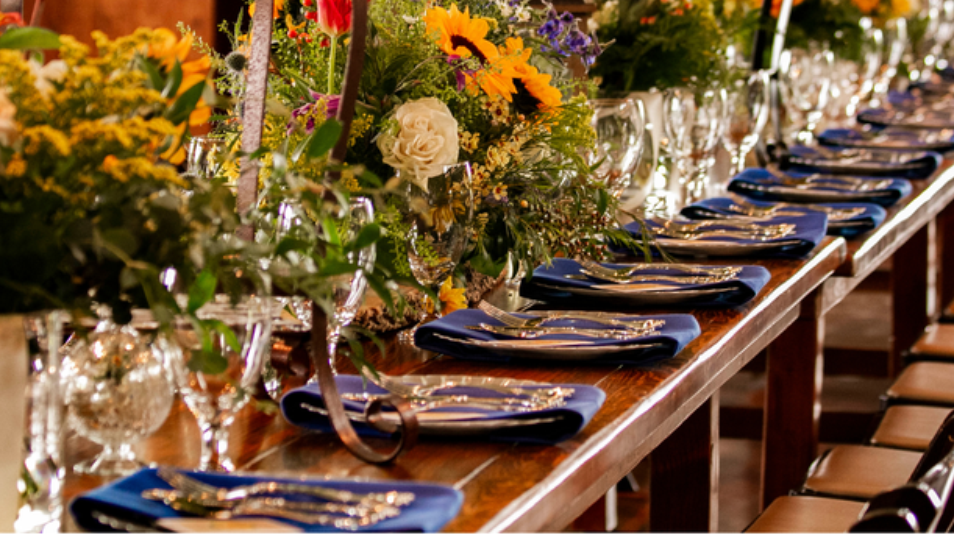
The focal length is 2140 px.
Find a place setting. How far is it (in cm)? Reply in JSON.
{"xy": [456, 407], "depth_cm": 183.6}
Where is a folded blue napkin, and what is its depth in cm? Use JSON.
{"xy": [528, 432], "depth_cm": 178.7}
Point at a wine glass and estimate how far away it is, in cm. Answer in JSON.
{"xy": [220, 365], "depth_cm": 164.2}
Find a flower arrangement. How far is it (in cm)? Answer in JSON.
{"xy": [436, 99], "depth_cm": 213.0}
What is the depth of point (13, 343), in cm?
158.5
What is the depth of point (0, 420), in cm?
157.8
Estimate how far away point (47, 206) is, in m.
1.597
